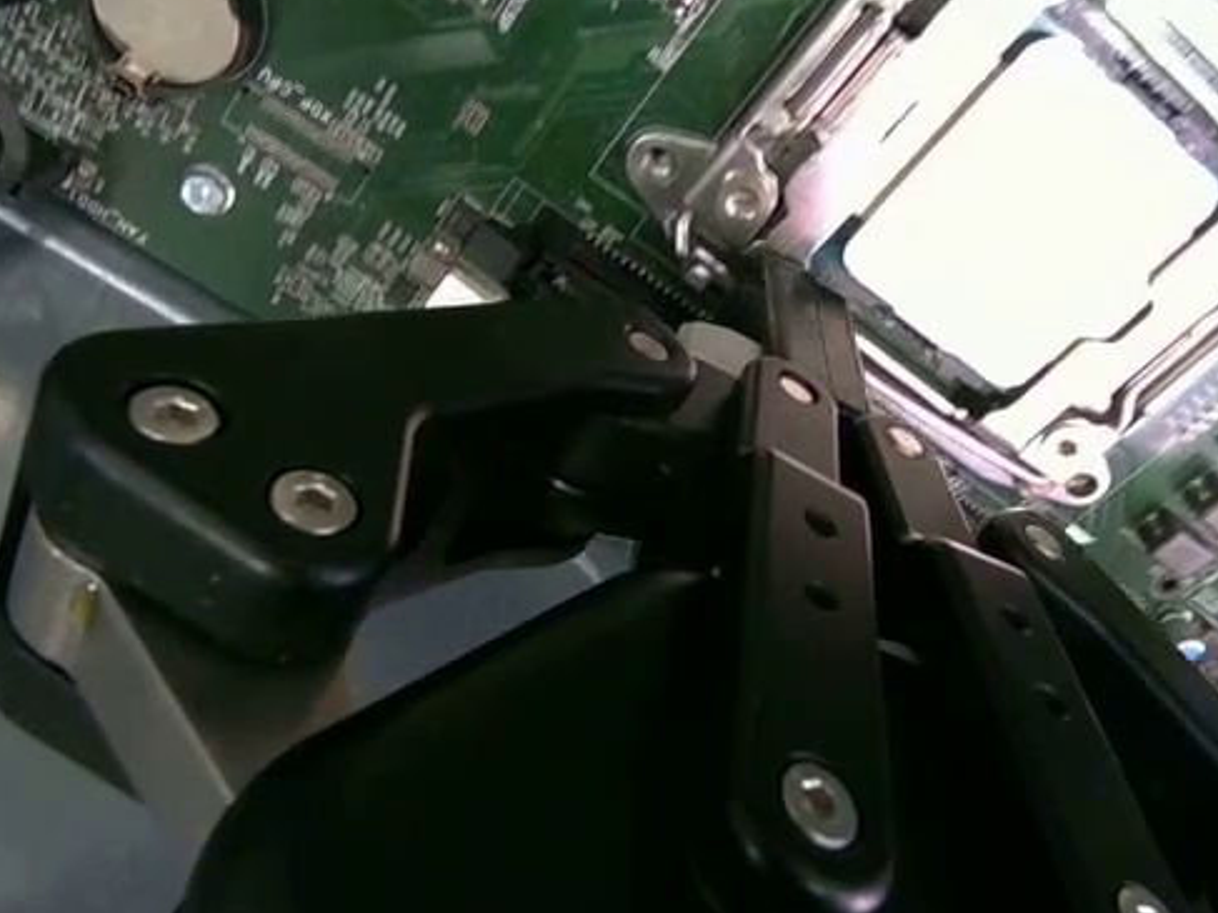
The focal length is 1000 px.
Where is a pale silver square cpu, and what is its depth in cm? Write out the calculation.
Pixel: (1046, 213)
Edge pixels: (934, 338), (1149, 108)
Size in the image = √((1149 - 934)² + (338 - 108)²) = 315 px
Actual size ≈ 4.4 cm
Distance from the camera = focal length · actual size / size in the image = 1000 · 4.4 / 315 = 14.0 cm
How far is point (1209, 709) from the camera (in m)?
0.103
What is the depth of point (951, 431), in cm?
17.0
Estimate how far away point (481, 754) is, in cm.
6.7
